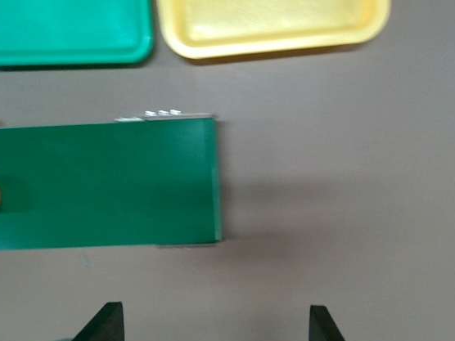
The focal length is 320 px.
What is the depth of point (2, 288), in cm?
48.2
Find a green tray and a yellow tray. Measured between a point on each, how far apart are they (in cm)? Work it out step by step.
Green tray: at (113, 183), depth: about 37.1 cm
Yellow tray: at (200, 29), depth: about 39.4 cm
Difference in the image plane: about 21.9 cm
Depth difference = 39.4 - 37.1 = 2.3 cm
Total distance = sqrt(difference in the image plane^2 + depth difference^2) = sqrt(21.9^2 + 2.3^2) = 22.0 cm
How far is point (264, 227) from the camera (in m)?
0.455
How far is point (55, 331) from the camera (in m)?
0.500
